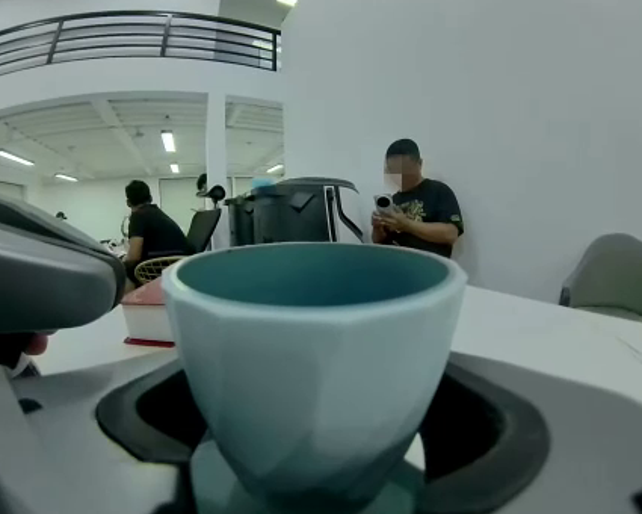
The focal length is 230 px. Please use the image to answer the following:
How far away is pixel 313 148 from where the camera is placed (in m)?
2.096

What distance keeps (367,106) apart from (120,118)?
3.704 metres

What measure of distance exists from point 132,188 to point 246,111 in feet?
7.424

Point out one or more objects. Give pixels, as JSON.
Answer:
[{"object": "pale blue-green cup", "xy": [316, 328]}]

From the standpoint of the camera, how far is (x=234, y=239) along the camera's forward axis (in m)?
2.068

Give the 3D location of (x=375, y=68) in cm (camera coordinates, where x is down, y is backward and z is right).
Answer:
(-130.8, -129.0, 40.2)

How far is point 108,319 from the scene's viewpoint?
25.9 centimetres

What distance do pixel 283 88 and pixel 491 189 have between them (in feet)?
9.103

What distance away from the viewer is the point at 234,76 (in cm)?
223.3

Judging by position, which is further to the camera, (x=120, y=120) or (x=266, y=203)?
(x=120, y=120)

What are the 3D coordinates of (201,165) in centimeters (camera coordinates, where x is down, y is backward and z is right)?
(-229.8, -505.4, -301.3)

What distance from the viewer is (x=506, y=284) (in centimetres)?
91.1

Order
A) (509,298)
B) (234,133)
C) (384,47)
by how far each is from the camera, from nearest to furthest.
(509,298)
(384,47)
(234,133)

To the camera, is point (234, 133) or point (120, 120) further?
point (234, 133)

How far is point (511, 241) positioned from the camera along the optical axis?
2.861 feet

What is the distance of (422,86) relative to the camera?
41.68 inches

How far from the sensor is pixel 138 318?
204 millimetres

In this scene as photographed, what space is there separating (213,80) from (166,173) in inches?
144.48
